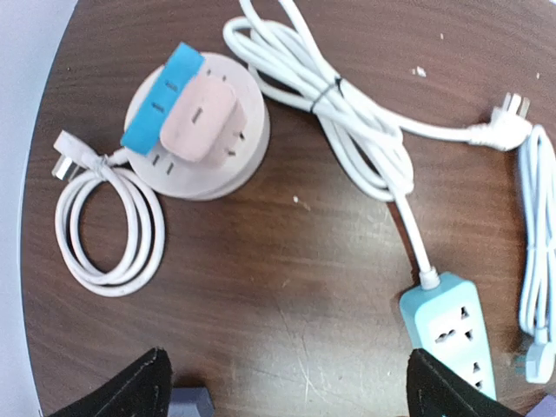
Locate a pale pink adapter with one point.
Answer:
[204, 122]

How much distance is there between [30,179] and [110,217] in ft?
0.40

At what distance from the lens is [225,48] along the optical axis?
205 mm

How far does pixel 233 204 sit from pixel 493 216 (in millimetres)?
201

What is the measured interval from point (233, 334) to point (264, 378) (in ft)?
0.14

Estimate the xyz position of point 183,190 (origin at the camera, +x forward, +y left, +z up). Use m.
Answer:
(0.177, 0.064, 0.017)

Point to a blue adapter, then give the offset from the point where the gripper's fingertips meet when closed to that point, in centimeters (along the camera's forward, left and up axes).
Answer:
(166,96), offset (3.6, 6.0, 11.3)

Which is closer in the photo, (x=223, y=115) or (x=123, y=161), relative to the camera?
(x=223, y=115)

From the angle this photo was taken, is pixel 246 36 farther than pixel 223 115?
Yes

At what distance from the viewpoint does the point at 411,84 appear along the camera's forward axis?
7.70 inches

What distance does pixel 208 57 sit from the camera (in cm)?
17.4

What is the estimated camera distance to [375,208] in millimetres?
198

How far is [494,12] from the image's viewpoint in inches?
7.42

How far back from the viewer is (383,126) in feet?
0.59

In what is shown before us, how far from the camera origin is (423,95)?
195mm

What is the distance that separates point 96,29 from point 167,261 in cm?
24.8

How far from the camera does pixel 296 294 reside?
201 mm

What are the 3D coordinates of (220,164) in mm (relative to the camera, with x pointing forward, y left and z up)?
(172, 39, 32)

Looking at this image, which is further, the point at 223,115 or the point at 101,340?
the point at 101,340
